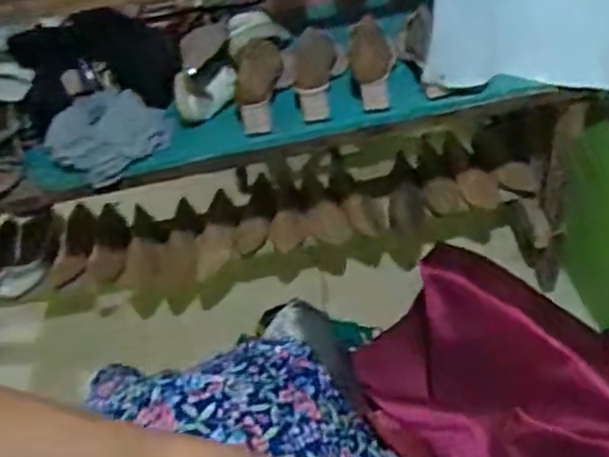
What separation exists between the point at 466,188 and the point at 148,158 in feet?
2.343

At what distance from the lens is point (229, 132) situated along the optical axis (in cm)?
116.1

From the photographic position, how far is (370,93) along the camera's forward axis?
1114mm

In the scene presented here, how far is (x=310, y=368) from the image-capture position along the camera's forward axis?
89.4 centimetres

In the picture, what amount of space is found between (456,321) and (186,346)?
0.818 m

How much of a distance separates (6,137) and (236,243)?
0.545 metres

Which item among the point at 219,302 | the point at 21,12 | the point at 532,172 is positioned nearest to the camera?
the point at 21,12

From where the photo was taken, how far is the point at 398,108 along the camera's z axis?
110.5 cm

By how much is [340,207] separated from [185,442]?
3.884 feet

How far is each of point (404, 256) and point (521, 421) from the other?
25.18 inches

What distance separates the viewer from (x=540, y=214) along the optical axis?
143.6cm

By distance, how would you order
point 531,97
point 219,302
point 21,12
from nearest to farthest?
point 531,97 < point 21,12 < point 219,302

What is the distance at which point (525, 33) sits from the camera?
163.5 centimetres

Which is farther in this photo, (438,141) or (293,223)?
(438,141)

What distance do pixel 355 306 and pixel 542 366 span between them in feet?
2.218

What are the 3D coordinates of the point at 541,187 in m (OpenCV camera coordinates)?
(0.504, -0.088, 1.403)

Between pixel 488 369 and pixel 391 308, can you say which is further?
pixel 391 308

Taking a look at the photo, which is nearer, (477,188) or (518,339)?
(518,339)

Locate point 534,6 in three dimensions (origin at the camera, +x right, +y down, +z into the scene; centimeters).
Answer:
(54.8, -52.9, 157.6)

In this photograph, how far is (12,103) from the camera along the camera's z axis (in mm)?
1277

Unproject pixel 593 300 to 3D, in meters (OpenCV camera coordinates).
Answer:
(0.628, 0.156, 1.431)

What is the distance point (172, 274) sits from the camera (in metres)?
1.667

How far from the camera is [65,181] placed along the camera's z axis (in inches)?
46.75
